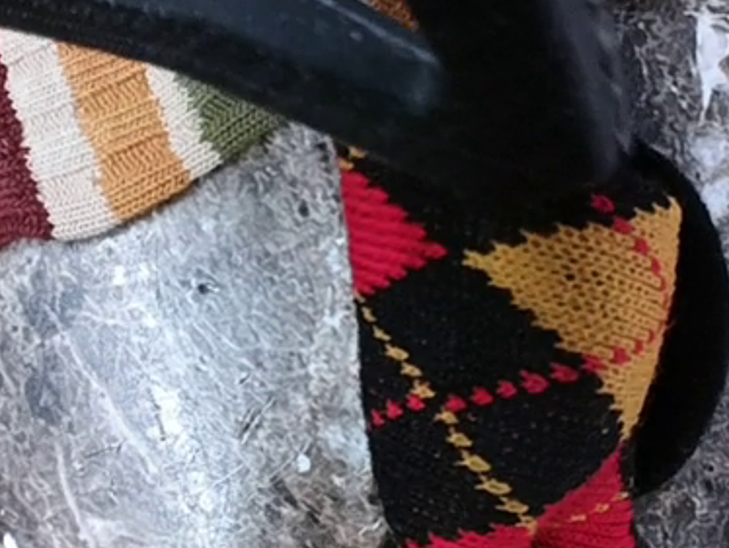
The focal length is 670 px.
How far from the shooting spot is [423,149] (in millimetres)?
51

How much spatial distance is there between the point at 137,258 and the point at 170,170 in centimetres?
1.6

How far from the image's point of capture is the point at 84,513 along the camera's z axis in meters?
0.113

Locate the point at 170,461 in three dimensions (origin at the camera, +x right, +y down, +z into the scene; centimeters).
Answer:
(-3.4, 3.3, 11.2)

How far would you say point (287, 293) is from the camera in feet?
0.362

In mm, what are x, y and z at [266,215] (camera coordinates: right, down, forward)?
(-16, -9, 110)

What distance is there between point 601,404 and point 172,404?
0.237ft

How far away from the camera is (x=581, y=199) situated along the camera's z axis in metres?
0.066

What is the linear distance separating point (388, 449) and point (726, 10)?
0.099 metres

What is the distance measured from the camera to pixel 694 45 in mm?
106

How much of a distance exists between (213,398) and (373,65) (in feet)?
0.257

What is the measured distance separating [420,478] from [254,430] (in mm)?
45

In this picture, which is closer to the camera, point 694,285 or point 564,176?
point 564,176

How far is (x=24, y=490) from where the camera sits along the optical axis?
11.3 centimetres

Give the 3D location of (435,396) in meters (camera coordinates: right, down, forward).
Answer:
(0.008, 0.014, 0.073)

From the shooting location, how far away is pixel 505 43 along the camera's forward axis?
3.7 cm

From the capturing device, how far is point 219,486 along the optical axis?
0.112m

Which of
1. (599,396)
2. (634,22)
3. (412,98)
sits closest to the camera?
(412,98)

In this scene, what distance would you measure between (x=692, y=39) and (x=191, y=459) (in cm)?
11.7

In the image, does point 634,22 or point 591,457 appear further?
point 634,22

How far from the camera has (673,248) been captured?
0.242ft

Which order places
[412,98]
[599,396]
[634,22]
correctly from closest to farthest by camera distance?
1. [412,98]
2. [599,396]
3. [634,22]

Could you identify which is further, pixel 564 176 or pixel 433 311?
pixel 433 311
